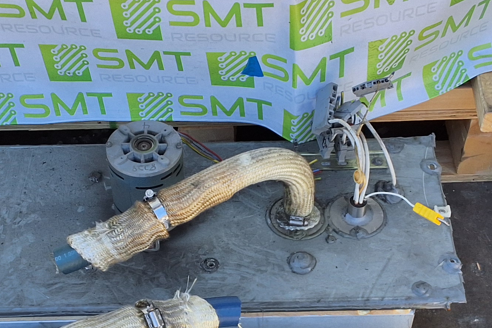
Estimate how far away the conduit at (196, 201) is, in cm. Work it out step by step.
Opposite edges: (56, 254), (321, 211)
Actual span ≈ 36.0 cm
Span in pixels = √((321 − 56)² + (254 − 211)²) = 268 px
Focal length ≈ 980 px
Depth = focal length × actual span ÷ span in pixels = 980 × 36.0 ÷ 268 = 131.6 cm
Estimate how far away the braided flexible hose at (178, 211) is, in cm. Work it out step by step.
Opposite edges: (66, 239), (314, 195)
Actual span ≈ 33.7 cm
Span in pixels = √((314 − 66)² + (239 − 195)²) = 252 px
Depth = focal length × actual span ÷ span in pixels = 980 × 33.7 ÷ 252 = 131.1 cm
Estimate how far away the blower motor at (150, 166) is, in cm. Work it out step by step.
Opposite edges: (125, 123), (125, 210)
Actual span ≈ 12.3 cm
Span in pixels = 210 − 123 = 87 px
Depth = focal length × actual span ÷ span in pixels = 980 × 12.3 ÷ 87 = 138.6 cm
